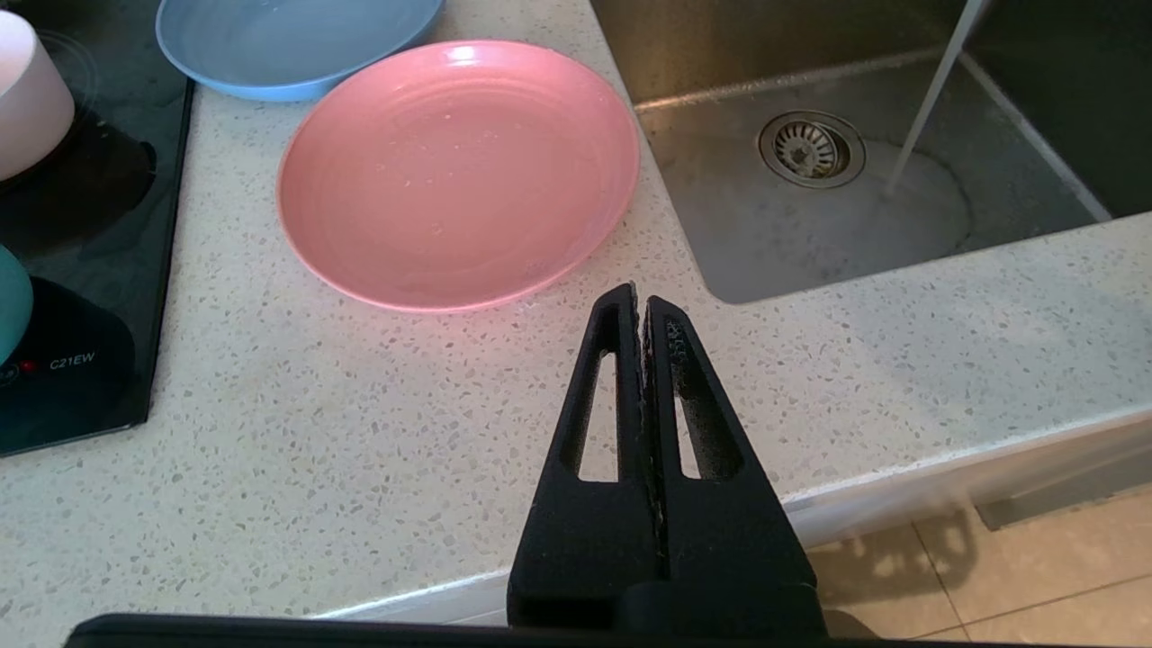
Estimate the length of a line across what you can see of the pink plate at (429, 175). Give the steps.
Real size ≈ 20.6 cm
Endpoints: (278, 175), (638, 175)
Apparent size = 638 − 278 = 360 px
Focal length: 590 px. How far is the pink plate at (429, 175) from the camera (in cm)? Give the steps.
Distance = focal length × real size ÷ apparent size = 590 × 20.6 ÷ 360 = 33.8 cm
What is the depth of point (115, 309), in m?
0.32
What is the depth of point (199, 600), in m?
0.25
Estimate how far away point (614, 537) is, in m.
0.08
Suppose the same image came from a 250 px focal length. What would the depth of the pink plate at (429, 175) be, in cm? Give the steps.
Distance = focal length × real size ÷ apparent size = 250 × 20.6 ÷ 360 = 14.3 cm
